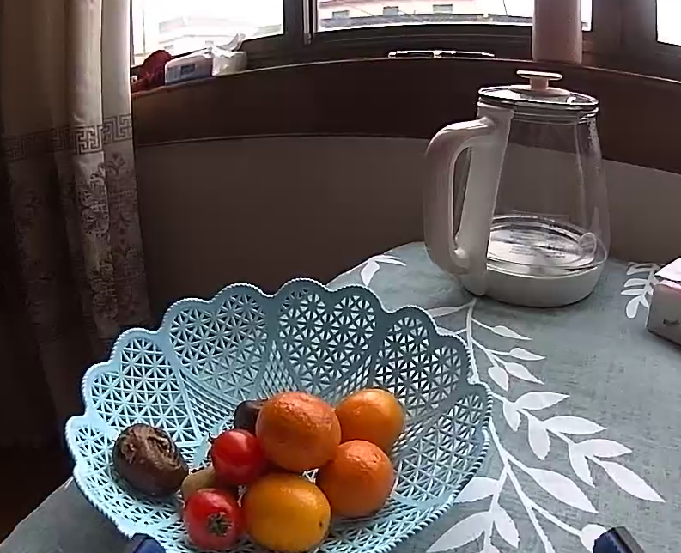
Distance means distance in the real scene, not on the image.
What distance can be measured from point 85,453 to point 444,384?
0.649 ft

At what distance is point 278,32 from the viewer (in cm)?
90.0

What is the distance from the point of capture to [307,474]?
0.820 feet

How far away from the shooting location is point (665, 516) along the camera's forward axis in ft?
0.73

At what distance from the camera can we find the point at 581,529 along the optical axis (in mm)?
224

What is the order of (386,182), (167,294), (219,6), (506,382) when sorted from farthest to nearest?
(167,294) > (219,6) > (386,182) > (506,382)

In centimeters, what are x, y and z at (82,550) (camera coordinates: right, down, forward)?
(-13.6, 13.1, 22.0)

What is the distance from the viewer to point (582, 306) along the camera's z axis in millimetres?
460

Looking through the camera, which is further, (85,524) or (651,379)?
(651,379)

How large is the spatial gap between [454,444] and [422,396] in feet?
0.16

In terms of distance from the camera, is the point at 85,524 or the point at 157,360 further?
the point at 157,360

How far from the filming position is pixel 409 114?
2.306 ft

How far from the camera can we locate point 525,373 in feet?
1.15

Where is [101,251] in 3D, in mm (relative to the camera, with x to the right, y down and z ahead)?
(-441, -63, 914)

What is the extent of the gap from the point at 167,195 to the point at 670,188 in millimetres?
852

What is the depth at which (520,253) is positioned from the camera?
18.05 inches

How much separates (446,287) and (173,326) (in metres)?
0.27

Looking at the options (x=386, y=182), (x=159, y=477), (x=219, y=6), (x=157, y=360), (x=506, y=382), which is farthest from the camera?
(x=219, y=6)

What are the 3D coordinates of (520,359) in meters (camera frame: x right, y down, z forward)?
(0.131, 0.058, 0.367)

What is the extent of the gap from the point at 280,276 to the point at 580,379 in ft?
2.08

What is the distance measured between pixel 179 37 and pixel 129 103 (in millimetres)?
226

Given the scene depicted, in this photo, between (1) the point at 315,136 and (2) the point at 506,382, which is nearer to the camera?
(2) the point at 506,382

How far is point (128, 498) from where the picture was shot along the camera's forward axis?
8.87 inches
